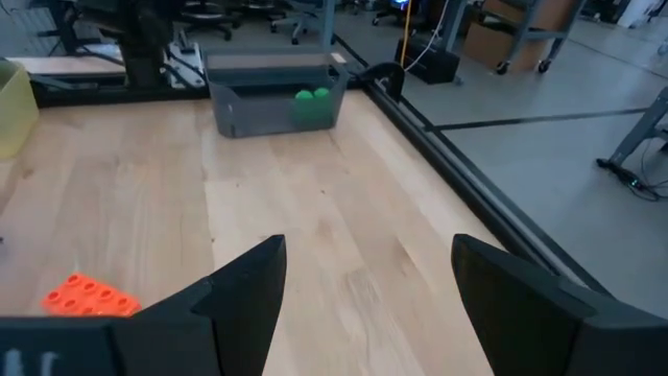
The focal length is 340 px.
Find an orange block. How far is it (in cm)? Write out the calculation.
Position in the image: (81, 298)
Edges: (47, 295), (127, 295)
Span in the image = 127 - 47 = 80 px
Physical span ≈ 5.6 cm
Depth = focal length × physical span / span in the image = 340 × 5.6 / 80 = 23.8 cm
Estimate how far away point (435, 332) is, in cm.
28.3
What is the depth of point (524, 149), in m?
2.075
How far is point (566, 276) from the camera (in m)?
0.317
